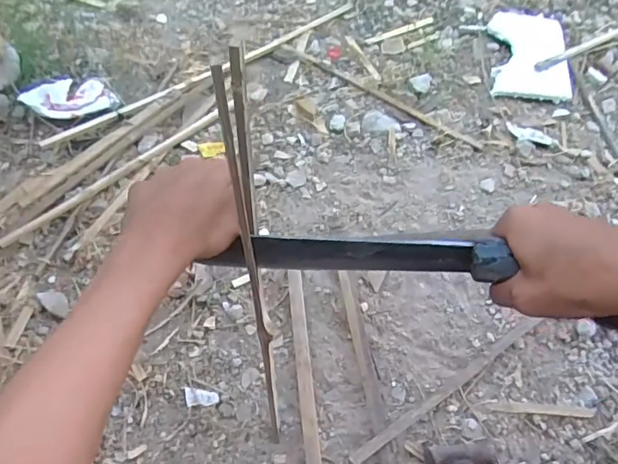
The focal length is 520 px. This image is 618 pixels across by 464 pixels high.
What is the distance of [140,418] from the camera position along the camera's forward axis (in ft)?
2.275

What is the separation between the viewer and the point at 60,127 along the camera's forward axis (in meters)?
0.963

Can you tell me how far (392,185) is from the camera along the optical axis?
0.927 meters

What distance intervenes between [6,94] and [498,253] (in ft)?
3.105

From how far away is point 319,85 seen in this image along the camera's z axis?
3.456ft

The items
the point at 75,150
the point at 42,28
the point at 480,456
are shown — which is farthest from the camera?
the point at 42,28

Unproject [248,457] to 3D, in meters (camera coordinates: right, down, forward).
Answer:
(-0.077, 0.287, 0.668)

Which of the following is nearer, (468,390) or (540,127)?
(468,390)

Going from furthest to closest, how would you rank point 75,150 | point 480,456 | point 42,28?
point 42,28 > point 75,150 > point 480,456

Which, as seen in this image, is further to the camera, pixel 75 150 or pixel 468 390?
pixel 75 150

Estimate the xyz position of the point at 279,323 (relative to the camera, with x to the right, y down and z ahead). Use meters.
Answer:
(-0.043, 0.135, 0.772)

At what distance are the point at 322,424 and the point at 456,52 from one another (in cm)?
80.8

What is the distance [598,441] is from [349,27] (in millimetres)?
903

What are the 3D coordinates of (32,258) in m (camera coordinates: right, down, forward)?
(-0.431, 0.041, 0.815)

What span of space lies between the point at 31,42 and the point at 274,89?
0.491 meters

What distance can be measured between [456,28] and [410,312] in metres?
0.680

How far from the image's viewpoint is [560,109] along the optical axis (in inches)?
40.45

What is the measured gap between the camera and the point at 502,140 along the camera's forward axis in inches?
38.33

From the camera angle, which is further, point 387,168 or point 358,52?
point 358,52

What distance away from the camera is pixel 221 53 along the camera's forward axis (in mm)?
1068

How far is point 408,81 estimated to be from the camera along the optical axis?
3.387 ft

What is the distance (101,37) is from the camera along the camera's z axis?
1070 millimetres

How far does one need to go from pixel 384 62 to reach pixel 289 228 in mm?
442
